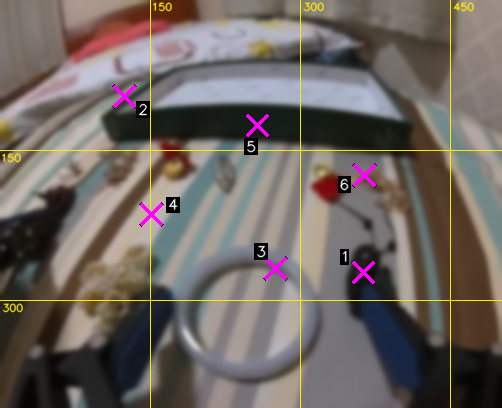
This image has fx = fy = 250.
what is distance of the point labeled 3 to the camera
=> approx. 12.9 centimetres
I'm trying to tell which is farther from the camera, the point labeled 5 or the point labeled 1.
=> the point labeled 5
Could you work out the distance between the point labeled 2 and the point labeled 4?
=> approx. 36.0 centimetres
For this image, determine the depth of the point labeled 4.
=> approx. 16.7 centimetres
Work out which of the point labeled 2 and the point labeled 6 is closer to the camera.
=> the point labeled 6
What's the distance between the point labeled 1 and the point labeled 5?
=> approx. 15.7 centimetres
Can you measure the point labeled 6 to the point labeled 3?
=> approx. 10.5 centimetres
